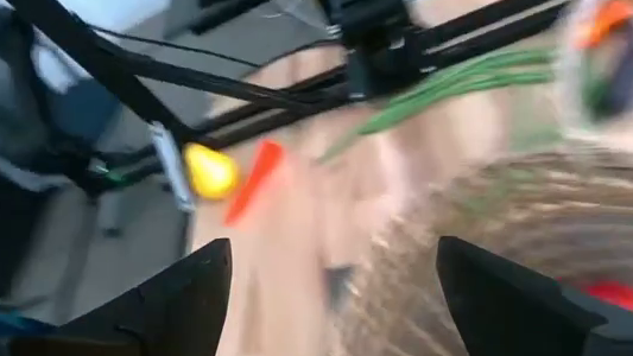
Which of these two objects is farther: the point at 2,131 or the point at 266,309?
the point at 2,131

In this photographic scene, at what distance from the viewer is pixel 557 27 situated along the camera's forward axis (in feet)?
1.675

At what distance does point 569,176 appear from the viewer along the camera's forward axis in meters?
0.266

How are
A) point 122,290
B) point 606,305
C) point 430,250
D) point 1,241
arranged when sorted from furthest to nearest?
1. point 1,241
2. point 122,290
3. point 430,250
4. point 606,305

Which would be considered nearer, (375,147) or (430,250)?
(430,250)

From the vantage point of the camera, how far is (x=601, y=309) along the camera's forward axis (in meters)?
0.067

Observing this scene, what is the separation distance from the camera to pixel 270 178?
0.593 metres

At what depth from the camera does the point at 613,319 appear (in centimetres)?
6.4

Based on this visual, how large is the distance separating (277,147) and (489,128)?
0.308 m

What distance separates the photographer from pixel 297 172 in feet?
1.894

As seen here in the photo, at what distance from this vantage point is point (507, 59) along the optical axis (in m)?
0.519

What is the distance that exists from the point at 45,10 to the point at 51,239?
7.188 ft

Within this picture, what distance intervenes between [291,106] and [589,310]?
0.570 metres

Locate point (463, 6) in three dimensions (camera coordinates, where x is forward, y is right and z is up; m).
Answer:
(0.592, 0.221, 0.258)

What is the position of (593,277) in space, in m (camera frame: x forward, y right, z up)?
(0.316, 0.224, -0.080)

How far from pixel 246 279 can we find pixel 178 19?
63.1 cm

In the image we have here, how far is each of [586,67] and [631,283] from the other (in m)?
0.275

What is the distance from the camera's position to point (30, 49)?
2.236 feet

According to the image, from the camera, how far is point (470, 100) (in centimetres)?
51.6

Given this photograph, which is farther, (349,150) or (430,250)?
(349,150)

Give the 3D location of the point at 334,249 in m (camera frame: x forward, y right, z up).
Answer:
(0.488, 0.022, -0.091)

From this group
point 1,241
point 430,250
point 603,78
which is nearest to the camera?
point 430,250
